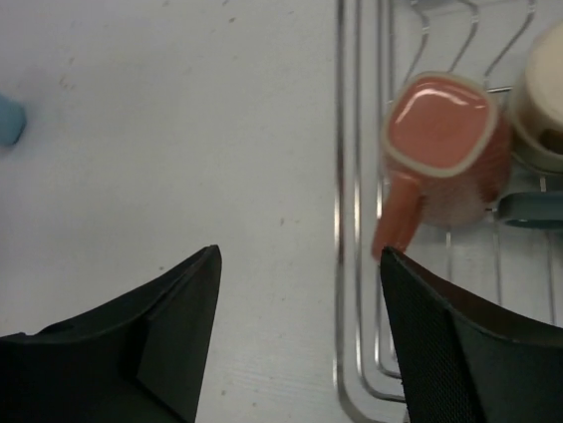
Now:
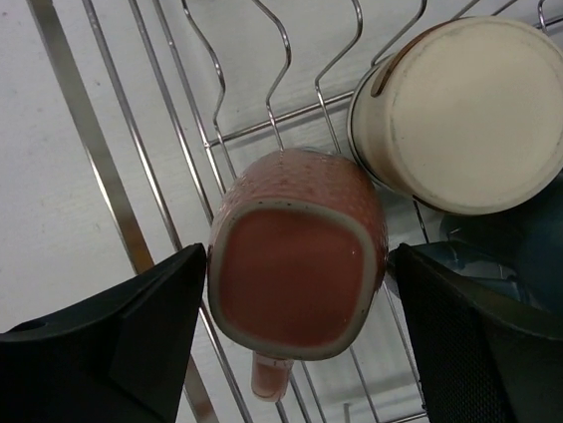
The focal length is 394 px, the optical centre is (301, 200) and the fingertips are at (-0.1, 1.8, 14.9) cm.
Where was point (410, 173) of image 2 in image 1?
[547, 104]
